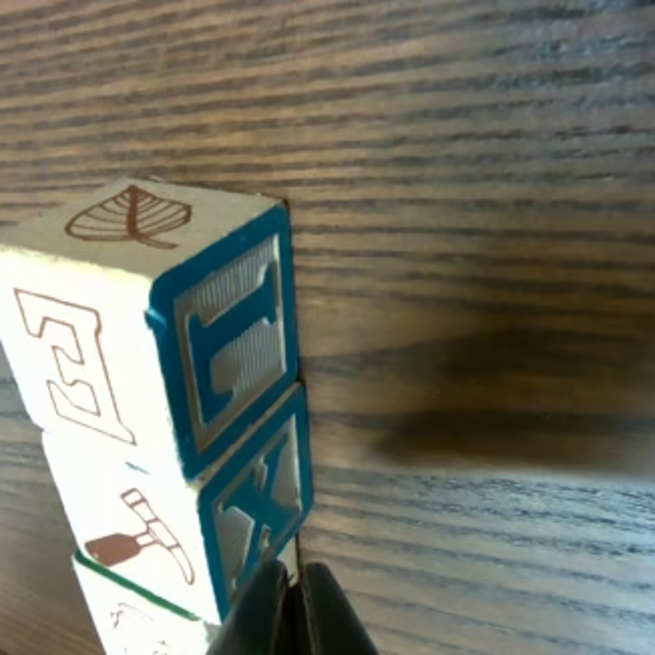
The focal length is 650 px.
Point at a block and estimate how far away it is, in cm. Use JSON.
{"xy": [137, 284], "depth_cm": 7.4}
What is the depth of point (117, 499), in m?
0.099
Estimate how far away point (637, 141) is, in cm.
6.7
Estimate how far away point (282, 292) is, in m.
0.097
